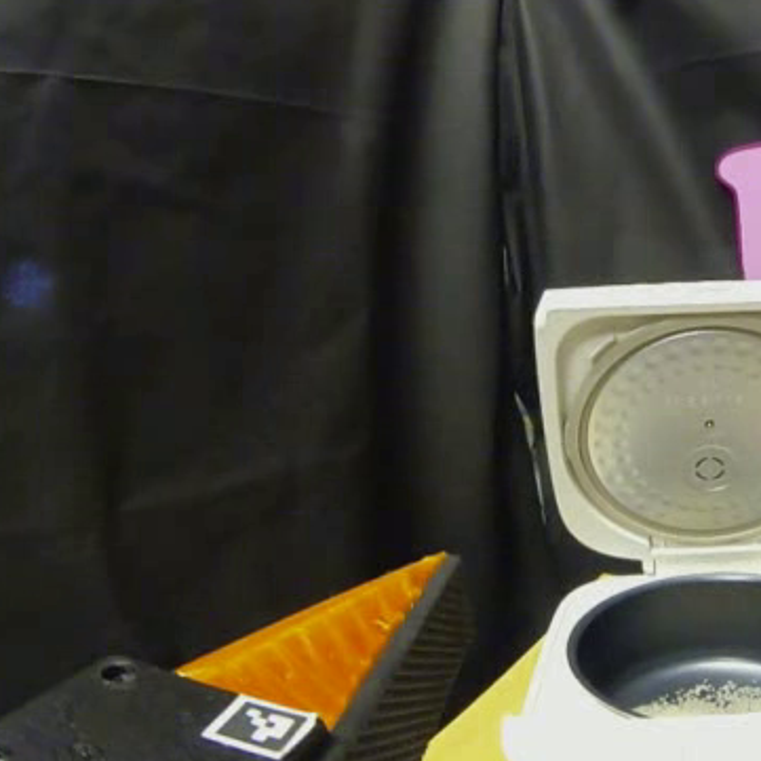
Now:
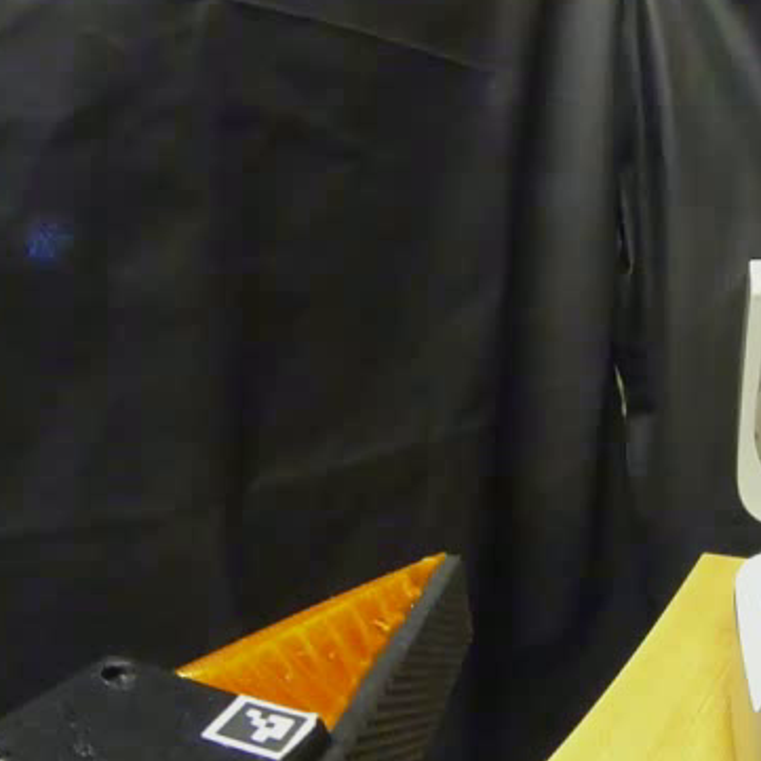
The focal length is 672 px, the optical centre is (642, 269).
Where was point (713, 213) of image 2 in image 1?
[595, 234]
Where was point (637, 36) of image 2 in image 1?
[516, 61]
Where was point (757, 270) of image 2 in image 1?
[544, 301]
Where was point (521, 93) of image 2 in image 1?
[384, 129]
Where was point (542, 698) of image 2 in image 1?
hidden
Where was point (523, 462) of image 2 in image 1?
[415, 488]
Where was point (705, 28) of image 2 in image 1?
[587, 46]
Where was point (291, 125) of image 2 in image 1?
[135, 184]
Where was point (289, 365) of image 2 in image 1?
[150, 401]
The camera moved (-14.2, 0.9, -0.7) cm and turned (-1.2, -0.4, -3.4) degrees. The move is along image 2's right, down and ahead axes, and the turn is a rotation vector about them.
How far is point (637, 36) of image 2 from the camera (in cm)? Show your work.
Match in image 1: (516, 61)
Lens distortion: too large to triangulate
Estimated depth ≈ 90.6 cm
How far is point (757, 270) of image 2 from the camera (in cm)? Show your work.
Match in image 1: (544, 301)
Lens distortion: small
Corrected for the turn = (544, 301) rotated by (1.2, 0.4, 3.4) degrees = (548, 281)
Shift in x = 548 - 757 = -209 px
Pixels from centre = 548 - 642 = -94 px
Depth = (focal length * move right - pixels from centre * move ahead) / shift = (672 * (-14.2) - (-94) * (-0.7)) / (-209) = (-9542.4 - 65.8) / (-209) = -9608.2 / (-209) = 46.0 cm
